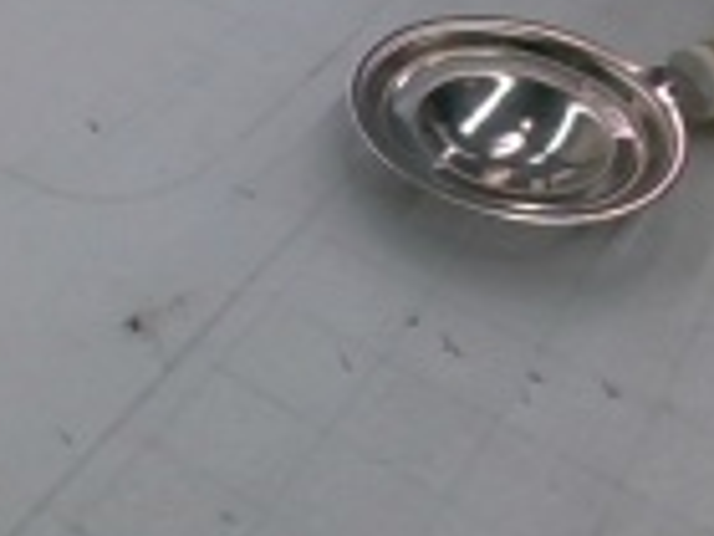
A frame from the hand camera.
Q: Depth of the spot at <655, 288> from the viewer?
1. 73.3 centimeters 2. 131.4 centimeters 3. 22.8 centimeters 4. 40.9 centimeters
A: 3. 22.8 centimeters
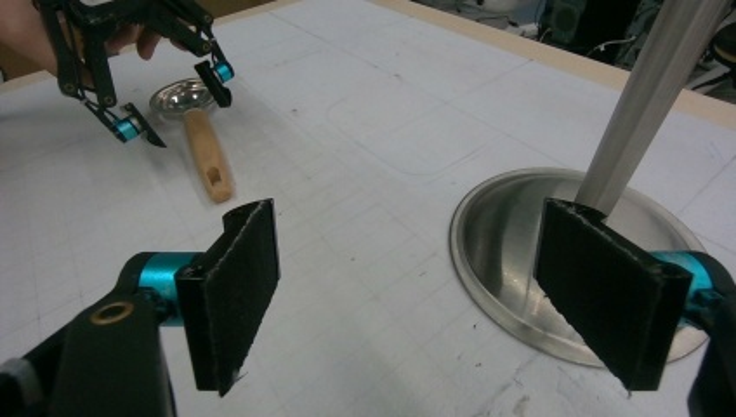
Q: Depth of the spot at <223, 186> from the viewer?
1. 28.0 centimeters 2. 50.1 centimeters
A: 1. 28.0 centimeters
